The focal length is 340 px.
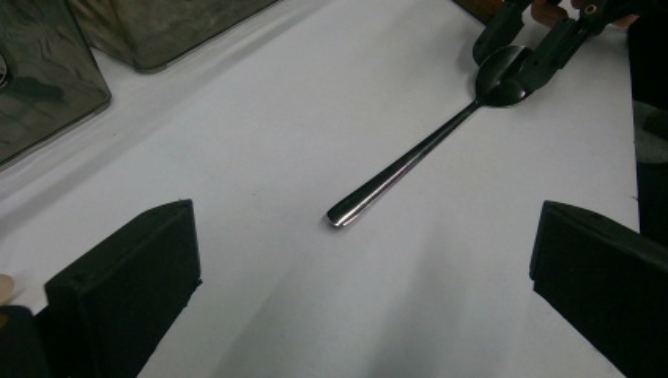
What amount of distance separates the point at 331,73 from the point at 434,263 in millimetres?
138

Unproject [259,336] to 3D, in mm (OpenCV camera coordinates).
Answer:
(-26, 51, 118)

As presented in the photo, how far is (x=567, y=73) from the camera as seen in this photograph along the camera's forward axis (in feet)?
0.817

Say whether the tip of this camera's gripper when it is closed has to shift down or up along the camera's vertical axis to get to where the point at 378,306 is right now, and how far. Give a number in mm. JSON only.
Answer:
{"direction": "down", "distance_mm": 37}

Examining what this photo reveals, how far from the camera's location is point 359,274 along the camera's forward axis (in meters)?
0.136

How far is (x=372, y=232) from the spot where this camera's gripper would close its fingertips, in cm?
3.8

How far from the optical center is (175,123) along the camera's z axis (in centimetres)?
17.7

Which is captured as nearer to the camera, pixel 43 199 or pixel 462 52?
pixel 43 199

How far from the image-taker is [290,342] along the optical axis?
117mm

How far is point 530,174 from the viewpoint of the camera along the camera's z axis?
181mm

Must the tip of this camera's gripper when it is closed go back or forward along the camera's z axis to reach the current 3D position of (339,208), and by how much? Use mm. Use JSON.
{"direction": "forward", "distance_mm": 39}

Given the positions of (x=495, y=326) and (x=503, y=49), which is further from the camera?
(x=503, y=49)

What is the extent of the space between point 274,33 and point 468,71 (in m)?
0.139

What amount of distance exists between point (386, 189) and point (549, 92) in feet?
0.505

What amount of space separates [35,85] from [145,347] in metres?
0.139

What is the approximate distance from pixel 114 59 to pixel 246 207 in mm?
138

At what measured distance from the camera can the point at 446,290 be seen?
0.444 ft

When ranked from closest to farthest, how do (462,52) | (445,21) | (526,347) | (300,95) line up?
(526,347) < (300,95) < (462,52) < (445,21)

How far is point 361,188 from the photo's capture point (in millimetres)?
162

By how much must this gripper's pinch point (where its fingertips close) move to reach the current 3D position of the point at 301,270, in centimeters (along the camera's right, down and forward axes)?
(-2.2, 2.4, 2.1)

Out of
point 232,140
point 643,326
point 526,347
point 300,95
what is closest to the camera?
point 643,326

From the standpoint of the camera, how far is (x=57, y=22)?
142 millimetres

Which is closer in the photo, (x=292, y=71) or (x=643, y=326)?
(x=643, y=326)

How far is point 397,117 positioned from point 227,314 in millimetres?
138

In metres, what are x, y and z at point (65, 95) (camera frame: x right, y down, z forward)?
(-0.124, -0.043, 0.157)

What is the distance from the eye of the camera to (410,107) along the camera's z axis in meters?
0.206

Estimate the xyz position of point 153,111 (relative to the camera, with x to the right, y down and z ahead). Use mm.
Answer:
(-96, -42, 181)
